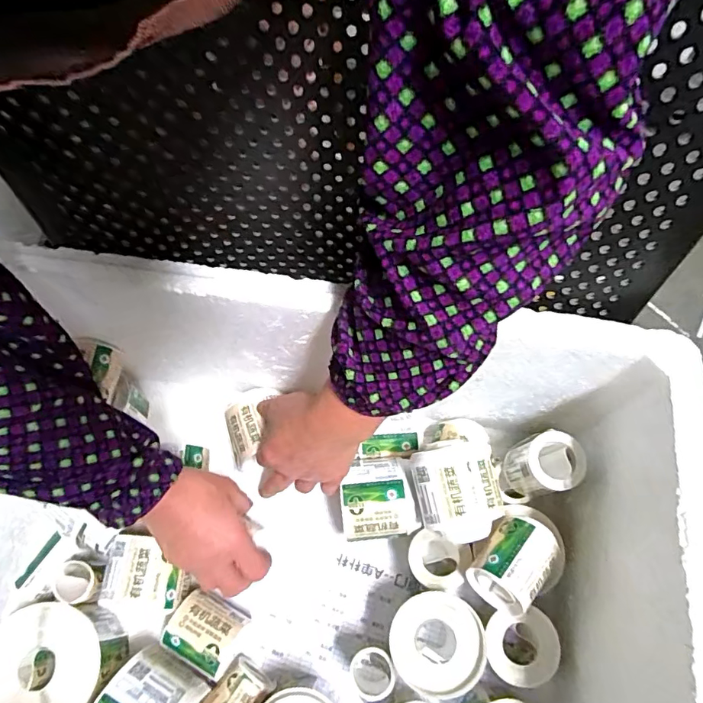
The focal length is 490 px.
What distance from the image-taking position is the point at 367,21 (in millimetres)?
274

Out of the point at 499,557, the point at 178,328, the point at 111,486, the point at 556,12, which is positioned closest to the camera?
the point at 556,12

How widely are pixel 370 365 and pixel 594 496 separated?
0.774ft

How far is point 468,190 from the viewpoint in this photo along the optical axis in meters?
0.235

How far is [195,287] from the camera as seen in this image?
1.154ft

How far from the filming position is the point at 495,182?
0.227 metres

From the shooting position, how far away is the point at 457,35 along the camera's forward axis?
18.6cm

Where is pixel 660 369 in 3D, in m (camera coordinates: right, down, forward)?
(0.204, 0.013, 0.321)

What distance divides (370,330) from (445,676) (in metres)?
0.293

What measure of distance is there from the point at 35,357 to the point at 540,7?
0.345 m

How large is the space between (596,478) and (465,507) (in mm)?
113

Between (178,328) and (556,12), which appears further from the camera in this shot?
(178,328)

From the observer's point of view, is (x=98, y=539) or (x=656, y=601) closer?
(x=656, y=601)

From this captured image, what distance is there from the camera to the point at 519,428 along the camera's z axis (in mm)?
478

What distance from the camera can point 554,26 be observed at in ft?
0.584

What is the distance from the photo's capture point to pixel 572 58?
0.185m

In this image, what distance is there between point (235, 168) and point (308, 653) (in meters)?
0.415

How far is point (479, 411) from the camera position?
18.45 inches

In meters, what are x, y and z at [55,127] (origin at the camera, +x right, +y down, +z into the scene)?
(-0.178, -0.133, 0.310)

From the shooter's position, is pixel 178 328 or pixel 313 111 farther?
pixel 178 328

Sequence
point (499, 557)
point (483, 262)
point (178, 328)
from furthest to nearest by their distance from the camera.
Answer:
point (178, 328) > point (499, 557) > point (483, 262)

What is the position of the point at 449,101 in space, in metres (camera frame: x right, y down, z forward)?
(0.042, -0.105, 0.218)

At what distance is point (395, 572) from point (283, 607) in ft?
0.369
